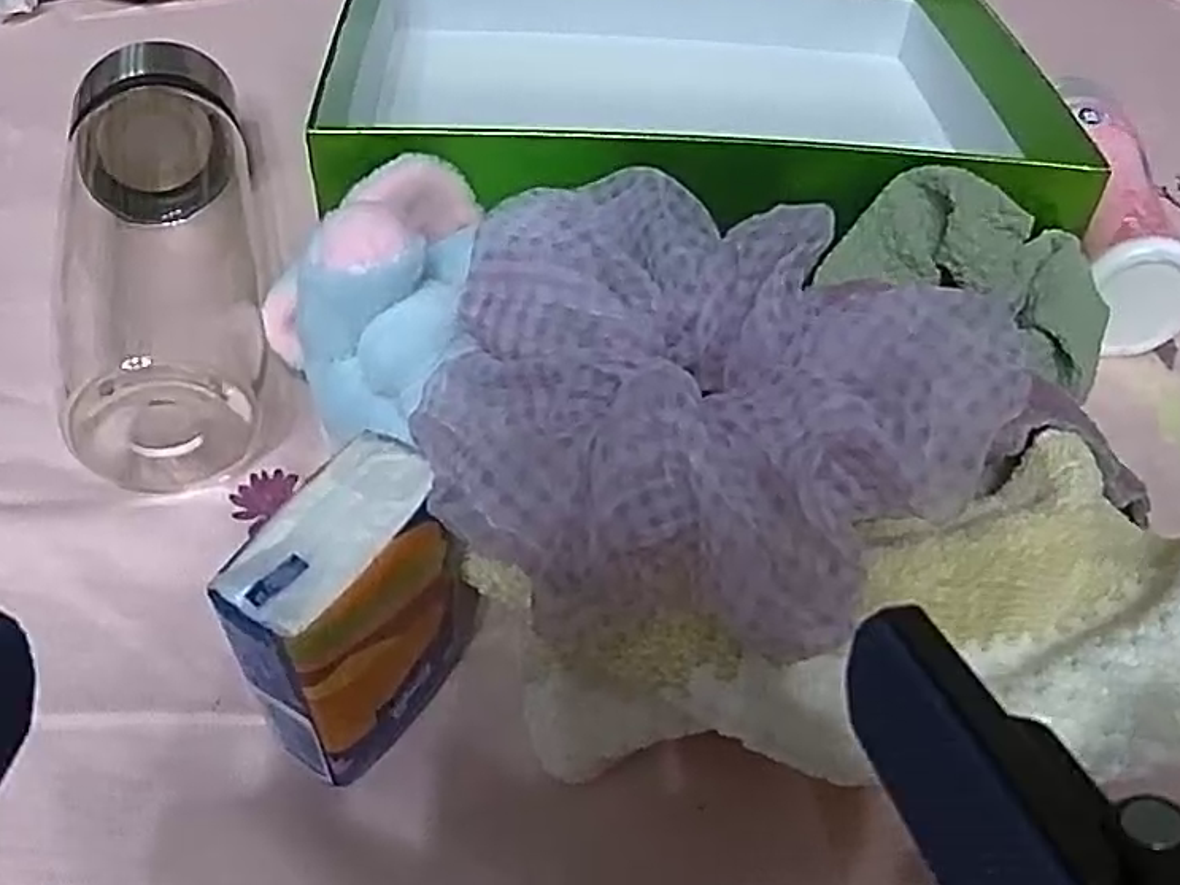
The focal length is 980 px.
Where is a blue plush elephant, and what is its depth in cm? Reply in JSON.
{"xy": [364, 313], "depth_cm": 24.8}
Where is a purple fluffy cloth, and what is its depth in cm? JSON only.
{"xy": [655, 421], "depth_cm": 16.3}
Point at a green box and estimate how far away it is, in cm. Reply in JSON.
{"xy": [540, 48], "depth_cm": 46.1}
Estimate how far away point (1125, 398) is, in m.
0.294
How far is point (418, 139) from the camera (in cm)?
28.7
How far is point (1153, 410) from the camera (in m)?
0.289
